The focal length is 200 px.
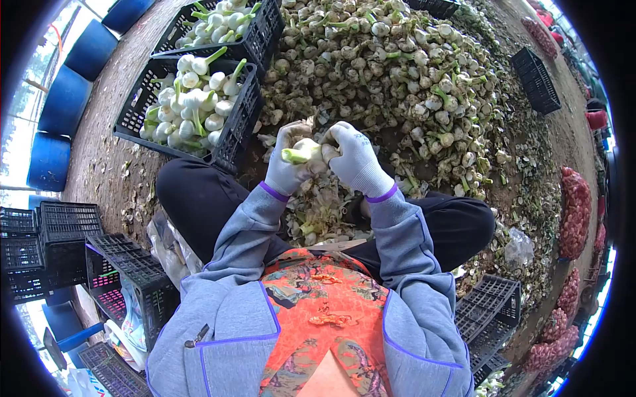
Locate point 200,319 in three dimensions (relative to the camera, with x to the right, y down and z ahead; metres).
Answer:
(-0.132, 0.147, 0.188)

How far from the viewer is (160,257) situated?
0.610m

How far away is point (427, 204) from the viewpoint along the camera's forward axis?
1.468ft

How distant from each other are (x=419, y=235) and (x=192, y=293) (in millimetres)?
383

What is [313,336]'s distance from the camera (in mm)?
188

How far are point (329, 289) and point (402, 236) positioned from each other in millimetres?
152

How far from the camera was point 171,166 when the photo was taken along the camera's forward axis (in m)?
0.333

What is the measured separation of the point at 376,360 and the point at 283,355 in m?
0.094

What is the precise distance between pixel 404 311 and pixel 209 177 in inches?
15.58

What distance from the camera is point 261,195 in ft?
1.138

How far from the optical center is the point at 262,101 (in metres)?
0.665

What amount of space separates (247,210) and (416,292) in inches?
12.27

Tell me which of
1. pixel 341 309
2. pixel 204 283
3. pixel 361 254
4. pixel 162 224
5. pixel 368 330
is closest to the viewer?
pixel 368 330

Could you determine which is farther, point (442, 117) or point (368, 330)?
point (442, 117)

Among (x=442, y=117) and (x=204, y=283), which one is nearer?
(x=204, y=283)

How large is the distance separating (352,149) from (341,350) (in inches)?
10.71

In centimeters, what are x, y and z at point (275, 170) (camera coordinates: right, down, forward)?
(-5.8, -4.8, 34.2)

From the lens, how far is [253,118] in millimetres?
671

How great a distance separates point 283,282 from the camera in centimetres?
28.2

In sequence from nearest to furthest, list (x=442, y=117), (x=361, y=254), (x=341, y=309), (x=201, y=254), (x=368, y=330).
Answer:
(x=368, y=330)
(x=341, y=309)
(x=201, y=254)
(x=361, y=254)
(x=442, y=117)

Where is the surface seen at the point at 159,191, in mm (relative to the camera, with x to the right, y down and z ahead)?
(-306, -13, 335)

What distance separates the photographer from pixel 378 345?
0.561 feet
